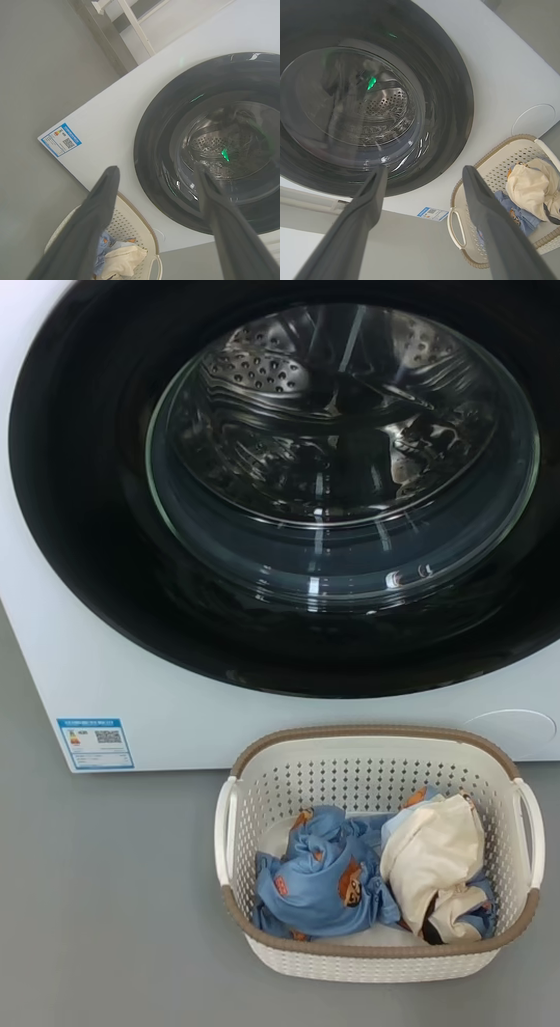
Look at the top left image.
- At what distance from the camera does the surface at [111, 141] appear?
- 51.8 cm
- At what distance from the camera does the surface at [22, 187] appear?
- 50.9 cm
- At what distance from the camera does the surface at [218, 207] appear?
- 7.3 cm
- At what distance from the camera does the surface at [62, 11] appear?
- 106.2 cm
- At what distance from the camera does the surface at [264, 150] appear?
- 46.1 cm
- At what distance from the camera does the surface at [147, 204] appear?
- 60.7 cm
